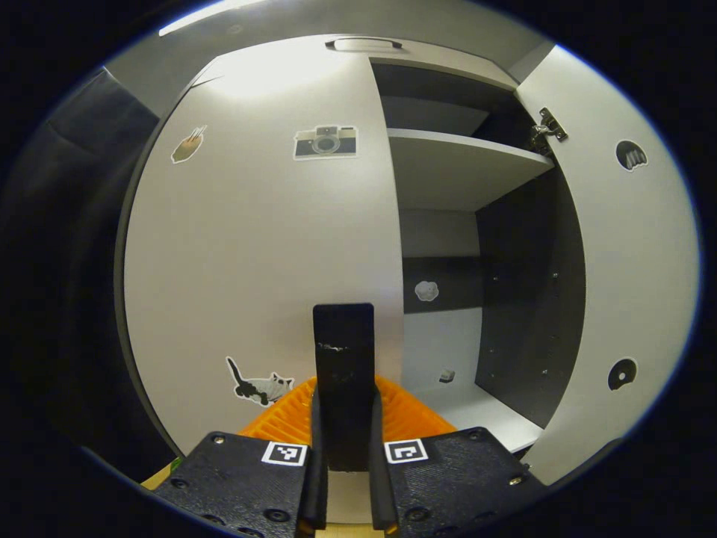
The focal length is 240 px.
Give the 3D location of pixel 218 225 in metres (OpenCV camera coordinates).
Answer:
(-0.110, -0.040, 0.162)

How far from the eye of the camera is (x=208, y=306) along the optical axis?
0.156 meters

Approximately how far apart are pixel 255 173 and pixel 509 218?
0.406 m

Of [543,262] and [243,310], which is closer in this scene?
[243,310]

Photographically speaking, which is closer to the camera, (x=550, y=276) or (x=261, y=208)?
(x=261, y=208)

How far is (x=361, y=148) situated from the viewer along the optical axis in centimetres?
17.6

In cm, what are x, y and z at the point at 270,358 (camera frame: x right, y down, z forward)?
(-6.3, 7.4, 15.5)

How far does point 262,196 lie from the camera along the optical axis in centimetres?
16.6

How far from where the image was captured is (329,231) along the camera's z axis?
16.6 centimetres

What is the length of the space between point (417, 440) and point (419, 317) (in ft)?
1.460

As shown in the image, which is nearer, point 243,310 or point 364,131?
point 243,310

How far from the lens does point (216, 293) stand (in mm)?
157

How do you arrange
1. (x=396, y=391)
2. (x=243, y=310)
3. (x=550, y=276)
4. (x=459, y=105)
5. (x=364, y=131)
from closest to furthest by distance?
(x=396, y=391), (x=243, y=310), (x=364, y=131), (x=550, y=276), (x=459, y=105)

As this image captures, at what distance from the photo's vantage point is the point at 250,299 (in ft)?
0.520

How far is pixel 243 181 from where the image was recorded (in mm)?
167

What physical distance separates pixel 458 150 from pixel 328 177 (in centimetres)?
17.0

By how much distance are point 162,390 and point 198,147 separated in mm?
279

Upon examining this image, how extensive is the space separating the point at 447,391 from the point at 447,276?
0.310m

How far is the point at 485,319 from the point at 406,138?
44.9 cm

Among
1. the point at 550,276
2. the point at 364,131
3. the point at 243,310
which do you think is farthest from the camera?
the point at 550,276

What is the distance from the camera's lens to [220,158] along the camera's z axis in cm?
16.8

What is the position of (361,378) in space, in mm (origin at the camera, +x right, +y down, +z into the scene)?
(2, 69, 120)

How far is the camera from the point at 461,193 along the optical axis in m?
0.380
